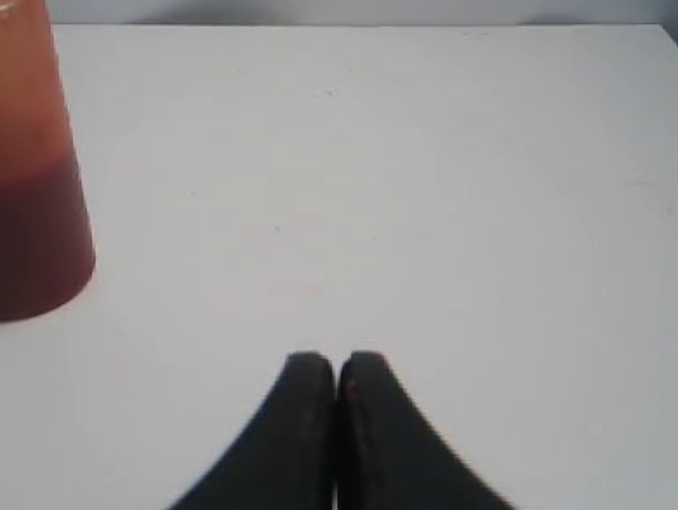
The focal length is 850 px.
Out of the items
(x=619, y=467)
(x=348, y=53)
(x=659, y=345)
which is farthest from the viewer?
(x=348, y=53)

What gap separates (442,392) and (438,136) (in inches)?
9.32

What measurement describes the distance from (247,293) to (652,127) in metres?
0.311

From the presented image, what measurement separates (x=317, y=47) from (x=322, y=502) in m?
0.630

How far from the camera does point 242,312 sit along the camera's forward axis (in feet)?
1.343

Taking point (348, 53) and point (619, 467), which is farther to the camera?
point (348, 53)

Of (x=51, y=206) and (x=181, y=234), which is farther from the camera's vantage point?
(x=181, y=234)

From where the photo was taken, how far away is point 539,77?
63.9 cm

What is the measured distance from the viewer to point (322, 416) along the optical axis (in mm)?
97

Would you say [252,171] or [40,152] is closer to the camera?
[40,152]

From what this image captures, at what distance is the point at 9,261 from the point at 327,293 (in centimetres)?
14.9

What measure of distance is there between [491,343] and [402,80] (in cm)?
29.4

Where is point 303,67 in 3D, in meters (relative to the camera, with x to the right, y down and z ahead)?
(-0.027, -0.144, 0.652)

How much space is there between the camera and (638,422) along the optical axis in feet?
1.162

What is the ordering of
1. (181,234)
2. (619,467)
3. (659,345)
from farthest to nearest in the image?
(181,234) > (659,345) > (619,467)

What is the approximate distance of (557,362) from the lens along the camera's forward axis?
38.2 cm

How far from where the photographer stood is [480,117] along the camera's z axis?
58.3cm

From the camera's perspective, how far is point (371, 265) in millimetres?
441

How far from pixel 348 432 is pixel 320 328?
30.4cm

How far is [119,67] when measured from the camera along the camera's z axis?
25.61 inches

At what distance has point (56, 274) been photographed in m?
0.407

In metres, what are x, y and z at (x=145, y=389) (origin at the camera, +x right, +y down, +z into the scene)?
(-0.083, 0.057, 0.366)

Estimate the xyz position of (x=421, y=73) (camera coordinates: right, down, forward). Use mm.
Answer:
(62, -137, 644)
